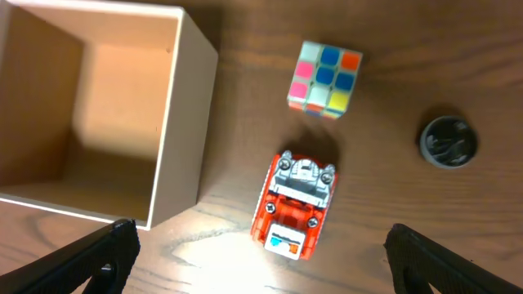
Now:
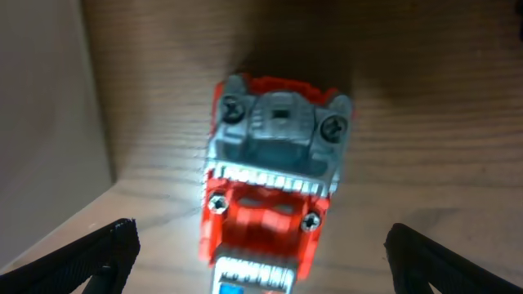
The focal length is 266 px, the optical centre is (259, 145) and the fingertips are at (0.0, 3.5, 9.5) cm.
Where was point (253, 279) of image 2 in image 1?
[286, 237]
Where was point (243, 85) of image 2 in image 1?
[291, 155]
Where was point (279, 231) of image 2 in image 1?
[299, 219]
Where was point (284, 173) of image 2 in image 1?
[304, 193]
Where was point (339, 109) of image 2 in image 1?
[329, 170]
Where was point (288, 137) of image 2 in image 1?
[306, 179]
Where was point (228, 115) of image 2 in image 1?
[282, 166]
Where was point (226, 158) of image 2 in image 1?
[279, 184]
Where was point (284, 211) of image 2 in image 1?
[302, 210]
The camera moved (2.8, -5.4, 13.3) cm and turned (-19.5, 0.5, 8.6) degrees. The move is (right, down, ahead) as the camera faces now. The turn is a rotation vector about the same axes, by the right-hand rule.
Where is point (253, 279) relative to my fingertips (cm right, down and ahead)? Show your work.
In image 1: (286, 237)
Lens distortion: small
Without the rotation = (286, 237) rotated by (19.5, -0.5, -8.6) degrees = (288, 139)
Parallax in y = 139 − 279 = -140 px
Pixels from centre = 139 − 145 = -6 px
Depth = (focal length × move down − pixels from centre × move ahead) / parallax = (266 × (-5.4) − (-6) × 13.3) / (-140) = (-1436.4 − (-79.8)) / (-140) = -1356.6 / (-140) = 9.7 cm
Right of the camera = (x − centre x) × depth / focal length = (253 − 259) × 9.7 / 266 = -0.2 cm
Down from the camera = (y − centre y) × depth / focal length = (279 − 145) × 9.7 / 266 = 4.9 cm
Offset = (right, down, depth) − fingertips = (-0.2, 4.9, 9.7) − (0.0, 3.5, 9.5) = (-0.2, 1.4, 0.2) cm
Between the fingers? maybe
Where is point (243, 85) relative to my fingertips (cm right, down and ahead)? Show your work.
In image 1: (291, 155)
Lens distortion: small
Without the rotation = (291, 155) rotated by (19.5, -0.5, -8.6) degrees = (284, 57)
Parallax in x = 284 − 243 = 41 px
Pixels from centre = 284 − 259 = 25 px
Depth = (focal length × move right − pixels from centre × move ahead) / parallax = (266 × 2.8 − 25 × 13.3) / 41 = (744.8 − 332.5) / 41 = 412.3 / 41 = 10.1 cm
Right of the camera = (x − centre x) × depth / focal length = (243 − 259) × 10.1 / 266 = -0.6 cm
Down from the camera = (y − centre y) × depth / focal length = (85 − 145) × 10.1 / 266 = -2.3 cm
Offset = (right, down, depth) − fingertips = (-0.6, -2.3, 10.1) − (0.0, 3.5, 9.5) = (-0.6, -5.8, 0.6) cm
Between the fingers? no
